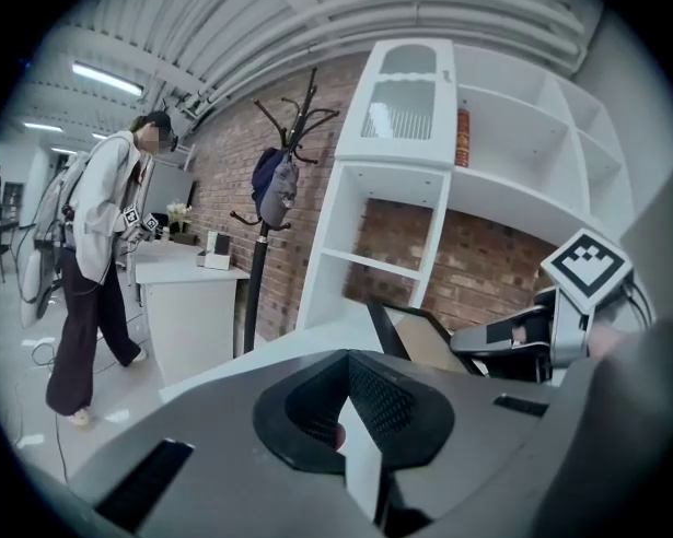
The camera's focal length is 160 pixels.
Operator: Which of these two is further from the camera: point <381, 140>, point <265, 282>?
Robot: Point <265, 282> is farther.
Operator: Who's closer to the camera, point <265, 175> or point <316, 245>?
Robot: Point <316, 245> is in front.
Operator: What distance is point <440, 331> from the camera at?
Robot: Maybe 18.9 cm.
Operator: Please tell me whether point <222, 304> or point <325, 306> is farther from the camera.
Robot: Point <222, 304>.
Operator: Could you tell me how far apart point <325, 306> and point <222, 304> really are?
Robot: My estimate is 67.1 cm.
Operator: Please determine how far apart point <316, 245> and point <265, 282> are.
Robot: Estimated: 65.6 cm.
